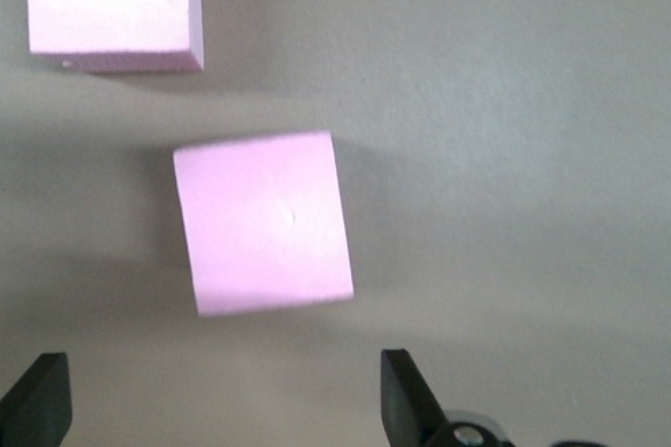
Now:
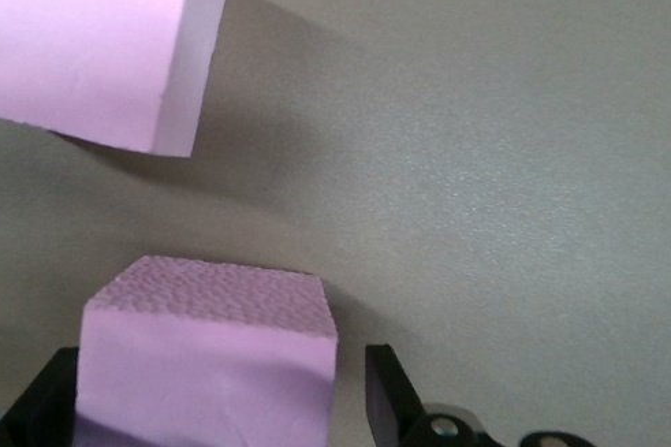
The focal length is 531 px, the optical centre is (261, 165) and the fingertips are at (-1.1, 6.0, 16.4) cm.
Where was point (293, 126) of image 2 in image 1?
[268, 29]
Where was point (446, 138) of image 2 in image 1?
[376, 13]
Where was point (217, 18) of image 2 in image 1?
out of view
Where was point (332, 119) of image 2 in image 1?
[295, 18]
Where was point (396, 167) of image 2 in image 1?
[347, 40]
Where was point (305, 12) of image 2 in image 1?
out of view
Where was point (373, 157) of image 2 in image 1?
[329, 37]
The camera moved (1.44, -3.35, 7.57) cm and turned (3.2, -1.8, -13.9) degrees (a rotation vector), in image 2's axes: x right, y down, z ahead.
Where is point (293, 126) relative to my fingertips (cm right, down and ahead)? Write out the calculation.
In image 1: (268, 29)
Lens distortion: small
Corrected for the turn = (268, 29) rotated by (-3.2, 1.8, 13.9) degrees = (313, 67)
Parallax in y = 67 - 126 = -59 px
Pixels from centre = 67 - 165 = -98 px
Depth = (focal length * move down - pixels from centre * move ahead) / parallax = (531 * (-3.35) - (-98) * 7.57) / (-59) = (-1778.85 - (-741.86)) / (-59) = -1036.99 / (-59) = 17.6 cm
Right of the camera = (x - centre x) * depth / focal length = (293 - 261) * 17.6 / 531 = 1.1 cm
Down from the camera = (y - centre y) * depth / focal length = (126 - 165) * 17.6 / 531 = -1.3 cm
From the fingertips = (right, down, depth) - fingertips = (1.1, -1.3, 17.6) - (-1.1, 6.0, 16.4) = (2.2, -7.3, 1.2) cm
Would closing now pinch that exact spot? no
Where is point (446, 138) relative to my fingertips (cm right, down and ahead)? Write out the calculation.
In image 1: (376, 13)
Lens distortion: small
Corrected for the turn = (376, 13) rotated by (-3.2, 1.8, 13.9) degrees = (421, 77)
Parallax in y = 77 - 138 = -61 px
Pixels from centre = 77 - 165 = -88 px
Depth = (focal length * move down - pixels from centre * move ahead) / parallax = (531 * (-3.35) - (-88) * 7.57) / (-61) = (-1778.85 - (-666.16)) / (-61) = -1112.69 / (-61) = 18.2 cm
Right of the camera = (x - centre x) * depth / focal length = (446 - 261) * 18.2 / 531 = 6.3 cm
Down from the camera = (y - centre y) * depth / focal length = (138 - 165) * 18.2 / 531 = -0.9 cm
From the fingertips = (right, down, depth) - fingertips = (6.3, -0.9, 18.2) - (-1.1, 6.0, 16.4) = (7.4, -6.9, 1.8) cm
Would closing now pinch that exact spot? no
